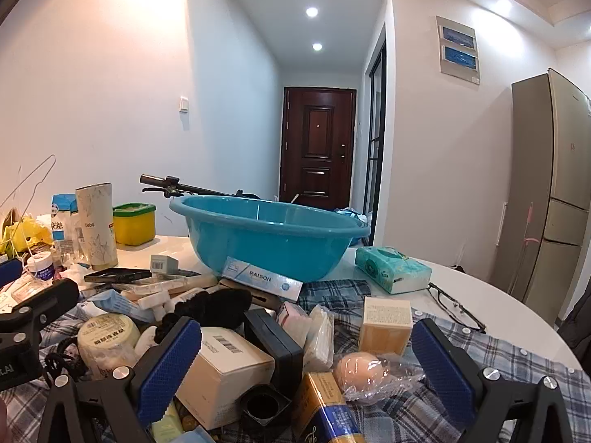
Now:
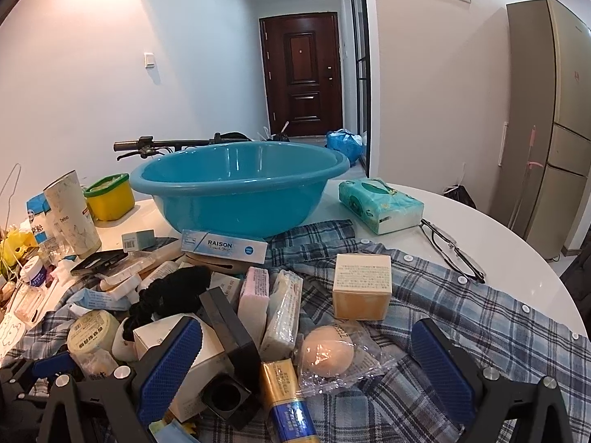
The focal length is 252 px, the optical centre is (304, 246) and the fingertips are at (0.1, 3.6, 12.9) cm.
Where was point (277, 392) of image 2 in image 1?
[323, 396]
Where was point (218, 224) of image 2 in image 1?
[253, 261]
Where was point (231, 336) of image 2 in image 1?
[282, 345]
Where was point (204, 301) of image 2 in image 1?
[249, 317]
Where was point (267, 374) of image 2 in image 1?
[312, 381]
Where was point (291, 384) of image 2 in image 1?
[335, 391]
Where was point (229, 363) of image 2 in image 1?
[271, 374]
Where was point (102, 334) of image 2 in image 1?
[124, 335]
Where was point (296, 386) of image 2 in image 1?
[339, 392]
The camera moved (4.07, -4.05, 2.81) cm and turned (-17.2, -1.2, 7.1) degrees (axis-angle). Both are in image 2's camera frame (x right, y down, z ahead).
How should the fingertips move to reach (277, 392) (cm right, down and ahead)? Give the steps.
Match in image 1: (323, 396)
Lens distortion: significant, but it mostly cancels in the depth
Without the rotation = (323, 396) rotated by (17.2, 1.2, -7.1) degrees = (338, 304)
Parallax in y = 304 - 392 = -88 px
Pixels from centre = 304 - 246 = 58 px
Depth = (focal length * move down - pixels from centre * move ahead) / parallax = (252 * (-4.05) - 58 * 2.81) / (-88) = (-1020.6 - 162.98) / (-88) = -1183.58 / (-88) = 13.4 cm
Right of the camera ~ -1.6 cm
Down from the camera ~ 8.9 cm
From the fingertips = (right, down, depth) - fingertips = (-1.6, 8.9, 13.4) - (0.1, 3.6, 12.9) = (-1.7, 5.3, 0.5) cm
Would closing now pinch that exact spot? no
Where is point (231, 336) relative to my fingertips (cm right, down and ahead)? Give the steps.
Match in image 1: (282, 345)
Lens distortion: small
Without the rotation = (282, 345) rotated by (17.2, 1.2, -7.1) degrees = (296, 266)
Parallax in y = 266 - 336 = -70 px
Pixels from centre = 266 - 246 = 20 px
Depth = (focal length * move down - pixels from centre * move ahead) / parallax = (252 * (-4.05) - 20 * 2.81) / (-70) = (-1020.6 - 56.2) / (-70) = -1076.8 / (-70) = 15.4 cm
Right of the camera ~ -4.8 cm
Down from the camera ~ 5.9 cm
From the fingertips = (right, down, depth) - fingertips = (-4.8, 5.9, 15.4) - (0.1, 3.6, 12.9) = (-4.9, 2.3, 2.5) cm
Would closing now pinch that exact spot? no
